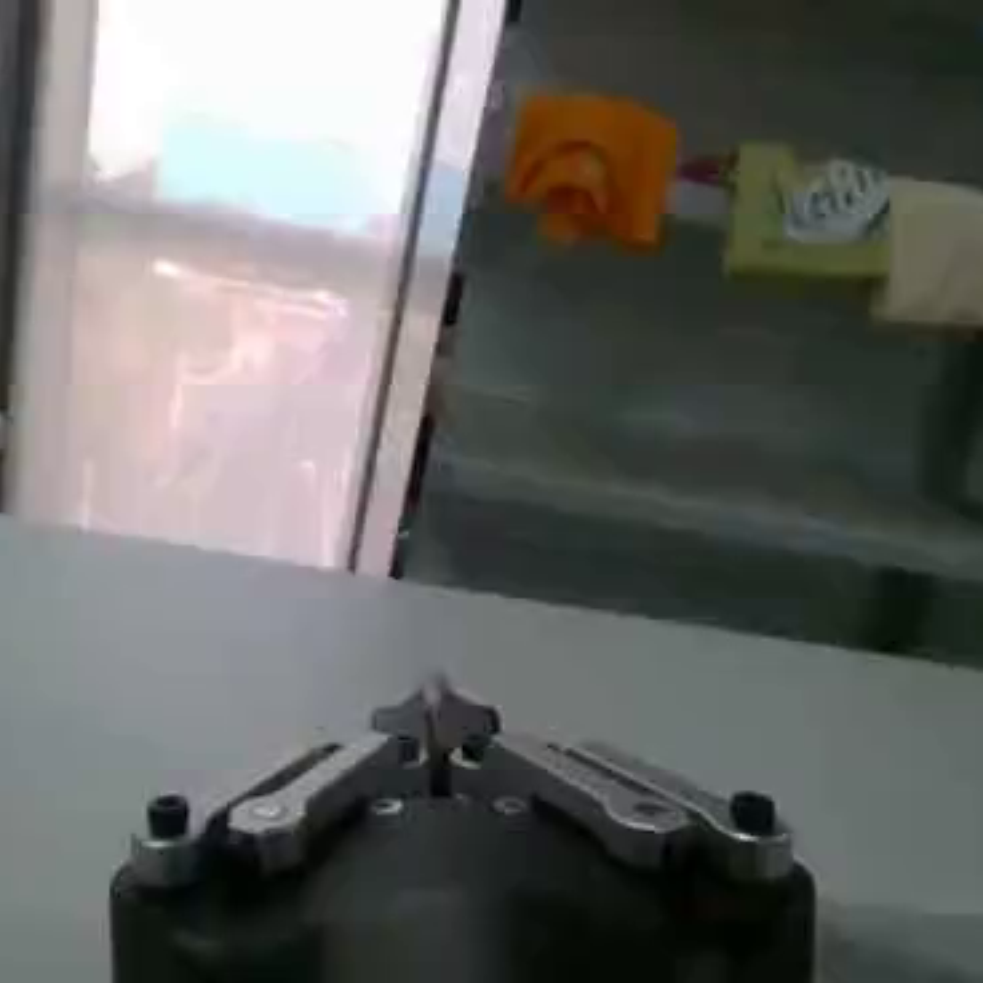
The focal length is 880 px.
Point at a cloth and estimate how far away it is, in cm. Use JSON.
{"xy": [594, 161], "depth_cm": 95.6}
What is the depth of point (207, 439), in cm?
165.9
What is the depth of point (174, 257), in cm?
156.9
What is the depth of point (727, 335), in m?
1.421
